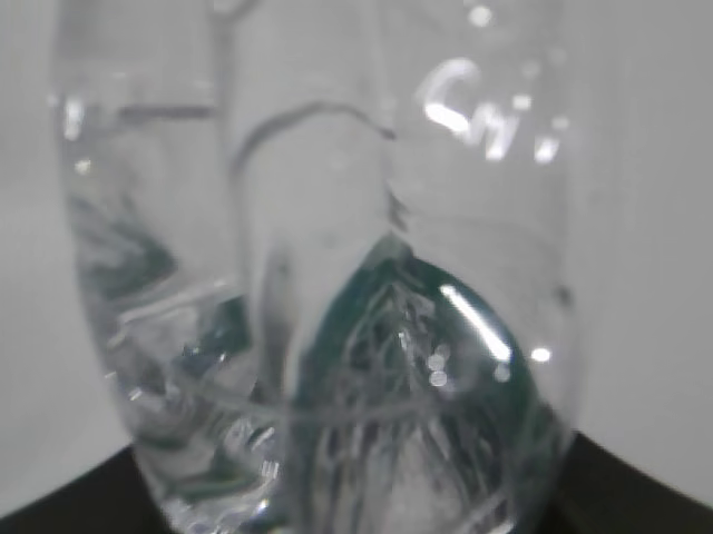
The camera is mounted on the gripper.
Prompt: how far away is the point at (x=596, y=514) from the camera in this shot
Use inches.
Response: 2.4

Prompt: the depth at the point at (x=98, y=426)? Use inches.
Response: 10.1

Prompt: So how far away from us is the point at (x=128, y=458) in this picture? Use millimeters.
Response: 75

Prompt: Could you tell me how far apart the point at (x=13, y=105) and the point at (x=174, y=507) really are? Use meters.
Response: 0.219

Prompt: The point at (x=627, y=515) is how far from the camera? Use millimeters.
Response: 60

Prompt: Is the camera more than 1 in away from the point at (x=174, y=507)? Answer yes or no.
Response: yes

